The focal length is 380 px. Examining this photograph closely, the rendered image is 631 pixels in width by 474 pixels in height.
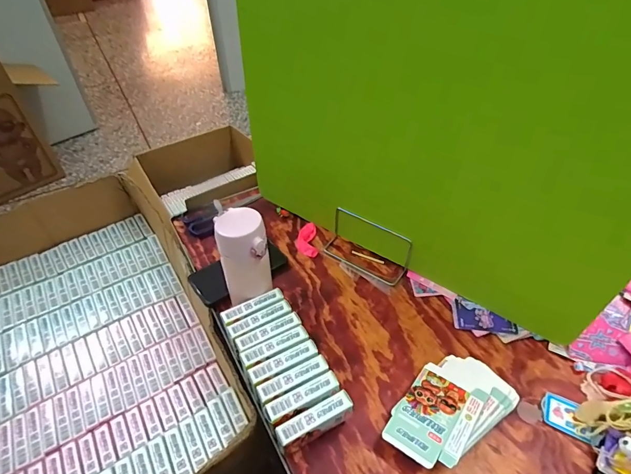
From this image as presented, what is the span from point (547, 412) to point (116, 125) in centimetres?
240.8

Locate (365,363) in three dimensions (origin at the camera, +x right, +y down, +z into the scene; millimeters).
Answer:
(73, 186, 557)

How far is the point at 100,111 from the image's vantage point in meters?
2.225

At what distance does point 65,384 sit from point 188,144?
81.8 centimetres

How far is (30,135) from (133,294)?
1.328 meters

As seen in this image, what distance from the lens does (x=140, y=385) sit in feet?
2.180

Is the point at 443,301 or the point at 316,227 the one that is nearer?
the point at 443,301

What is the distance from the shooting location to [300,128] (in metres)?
0.753

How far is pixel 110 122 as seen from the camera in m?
2.177

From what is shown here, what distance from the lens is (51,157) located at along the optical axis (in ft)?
5.926

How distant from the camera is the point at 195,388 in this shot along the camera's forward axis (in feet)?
2.165

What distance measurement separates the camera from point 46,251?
889 mm

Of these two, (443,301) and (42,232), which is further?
(42,232)

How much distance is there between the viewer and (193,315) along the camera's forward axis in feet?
2.521

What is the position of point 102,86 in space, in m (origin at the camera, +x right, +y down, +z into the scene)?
(-1.394, -0.986, 2.466)

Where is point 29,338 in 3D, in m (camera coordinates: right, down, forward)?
(-0.569, 0.201, 0.739)

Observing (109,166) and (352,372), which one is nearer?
(352,372)

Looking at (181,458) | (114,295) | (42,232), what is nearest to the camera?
(181,458)

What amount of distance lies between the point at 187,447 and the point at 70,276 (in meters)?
0.532

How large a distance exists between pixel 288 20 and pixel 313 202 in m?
0.355

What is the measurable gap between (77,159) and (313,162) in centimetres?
174.7

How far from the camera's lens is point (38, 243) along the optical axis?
89.6cm

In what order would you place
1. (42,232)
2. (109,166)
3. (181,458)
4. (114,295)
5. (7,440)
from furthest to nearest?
(109,166) → (42,232) → (114,295) → (7,440) → (181,458)
